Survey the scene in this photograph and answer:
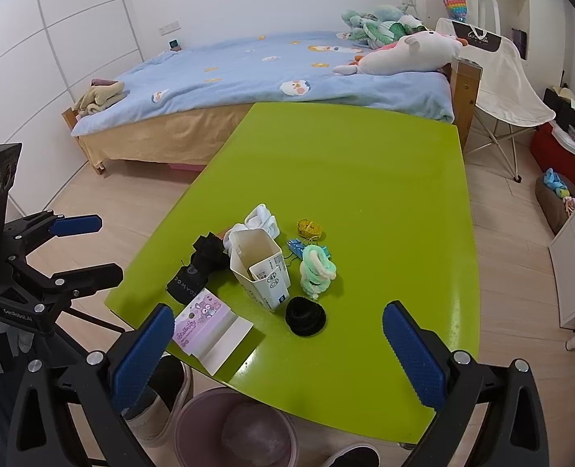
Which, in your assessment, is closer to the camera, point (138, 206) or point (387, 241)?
point (387, 241)

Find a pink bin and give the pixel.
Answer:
(236,439)

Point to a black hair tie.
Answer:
[305,316]

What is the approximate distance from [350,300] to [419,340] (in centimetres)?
17.1

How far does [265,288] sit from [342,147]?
30.6 centimetres

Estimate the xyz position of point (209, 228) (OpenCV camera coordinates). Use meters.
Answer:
(-0.107, -0.007, 0.334)

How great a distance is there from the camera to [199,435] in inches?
13.71

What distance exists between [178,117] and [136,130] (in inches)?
11.46

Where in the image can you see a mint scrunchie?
(318,271)

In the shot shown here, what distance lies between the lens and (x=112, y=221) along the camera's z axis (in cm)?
100.5

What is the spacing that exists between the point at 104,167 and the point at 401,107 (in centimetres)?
178.9

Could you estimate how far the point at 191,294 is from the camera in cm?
23.9

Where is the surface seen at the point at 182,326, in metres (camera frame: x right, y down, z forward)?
(-0.104, 0.093, 0.221)

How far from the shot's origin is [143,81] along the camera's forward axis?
111.0cm

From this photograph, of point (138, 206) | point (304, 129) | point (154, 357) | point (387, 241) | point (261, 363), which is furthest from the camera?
point (138, 206)

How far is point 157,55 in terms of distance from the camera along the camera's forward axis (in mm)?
1370

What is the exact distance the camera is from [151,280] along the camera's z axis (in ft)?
0.950

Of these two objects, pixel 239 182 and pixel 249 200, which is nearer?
pixel 249 200

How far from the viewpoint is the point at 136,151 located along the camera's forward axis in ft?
3.208

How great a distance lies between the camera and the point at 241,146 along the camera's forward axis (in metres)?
0.466

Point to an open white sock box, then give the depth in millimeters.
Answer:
[263,269], 210 millimeters

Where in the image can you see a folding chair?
(501, 73)

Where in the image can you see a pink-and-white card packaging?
[212,328]
